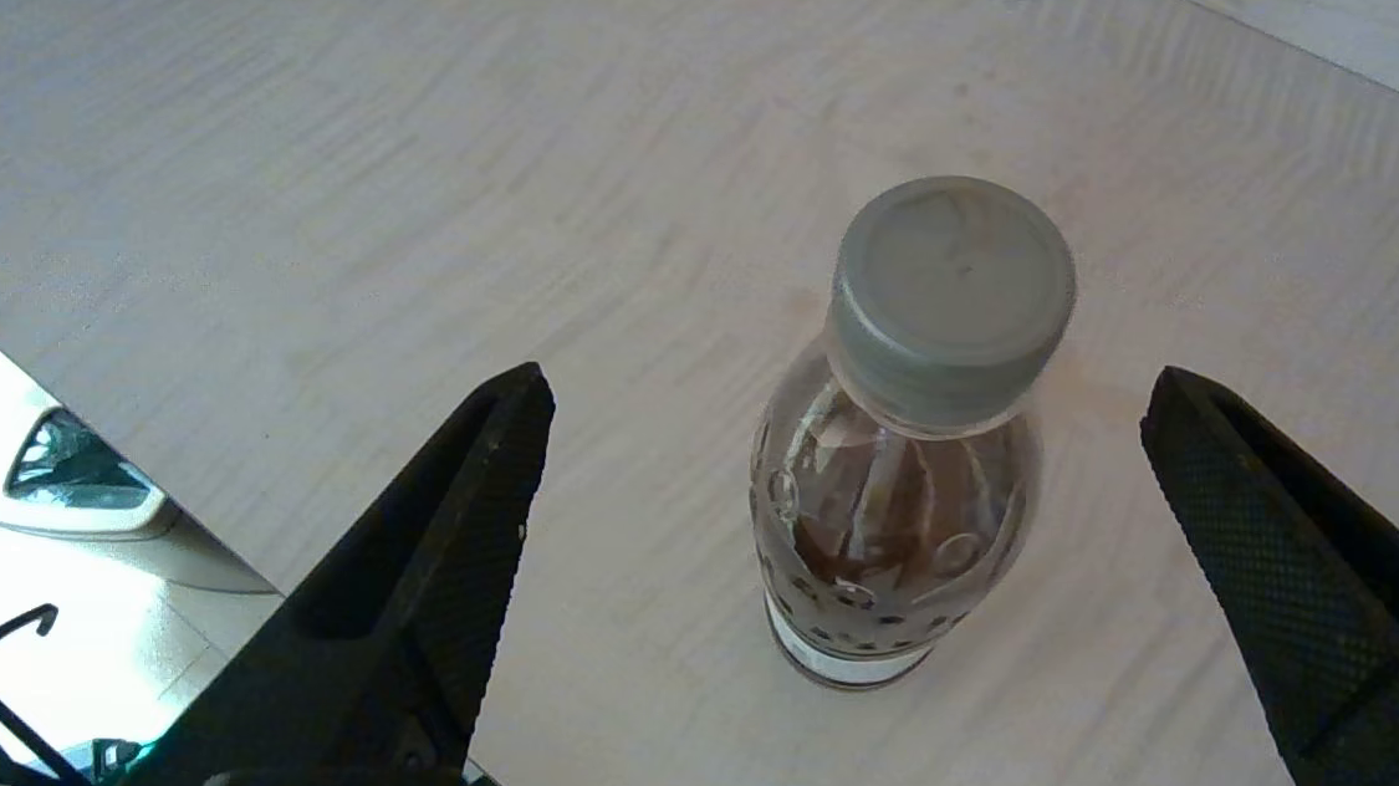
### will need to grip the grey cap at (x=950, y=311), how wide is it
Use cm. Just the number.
3.0

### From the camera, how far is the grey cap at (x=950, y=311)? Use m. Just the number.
0.101

